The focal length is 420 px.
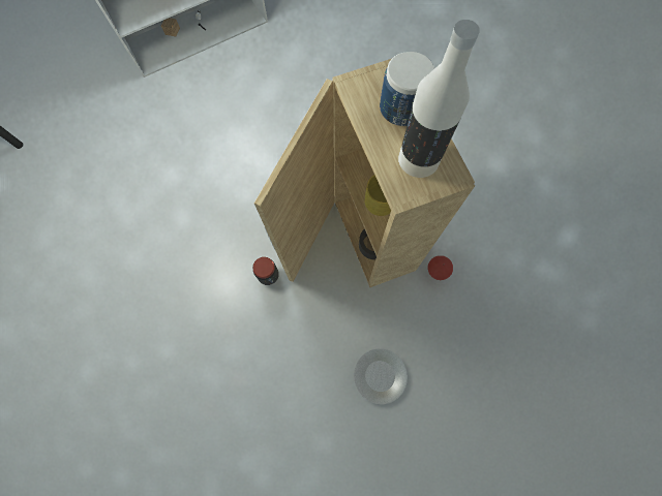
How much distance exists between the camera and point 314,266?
1.337m

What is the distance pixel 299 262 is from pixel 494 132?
0.842 m

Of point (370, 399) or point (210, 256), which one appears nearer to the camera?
point (370, 399)

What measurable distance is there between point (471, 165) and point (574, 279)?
1.619ft

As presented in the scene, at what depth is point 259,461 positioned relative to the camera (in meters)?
1.164

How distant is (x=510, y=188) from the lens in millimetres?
1414

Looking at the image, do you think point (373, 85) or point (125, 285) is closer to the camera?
point (373, 85)

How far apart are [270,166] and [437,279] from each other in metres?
0.678

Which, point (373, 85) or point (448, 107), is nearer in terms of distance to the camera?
point (448, 107)

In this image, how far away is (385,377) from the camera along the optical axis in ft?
4.018

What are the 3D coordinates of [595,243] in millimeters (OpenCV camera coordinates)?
(855, -15, 1350)

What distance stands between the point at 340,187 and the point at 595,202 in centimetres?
85.9

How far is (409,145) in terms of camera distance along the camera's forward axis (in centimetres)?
69.9

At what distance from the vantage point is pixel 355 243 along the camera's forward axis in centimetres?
134.5

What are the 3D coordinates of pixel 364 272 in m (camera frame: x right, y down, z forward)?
(0.106, 0.077, 1.315)

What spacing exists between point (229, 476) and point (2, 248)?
3.409 feet

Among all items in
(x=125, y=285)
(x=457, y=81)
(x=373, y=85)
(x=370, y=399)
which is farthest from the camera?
(x=125, y=285)

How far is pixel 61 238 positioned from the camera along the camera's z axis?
1.378m

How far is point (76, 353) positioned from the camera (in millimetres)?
1261

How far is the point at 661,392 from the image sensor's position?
3.960ft

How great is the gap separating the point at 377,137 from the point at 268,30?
3.650ft

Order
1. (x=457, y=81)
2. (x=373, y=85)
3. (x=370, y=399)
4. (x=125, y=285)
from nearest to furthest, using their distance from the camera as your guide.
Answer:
(x=457, y=81) → (x=373, y=85) → (x=370, y=399) → (x=125, y=285)

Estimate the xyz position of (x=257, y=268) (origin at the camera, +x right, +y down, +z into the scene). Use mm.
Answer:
(-220, 60, 1239)
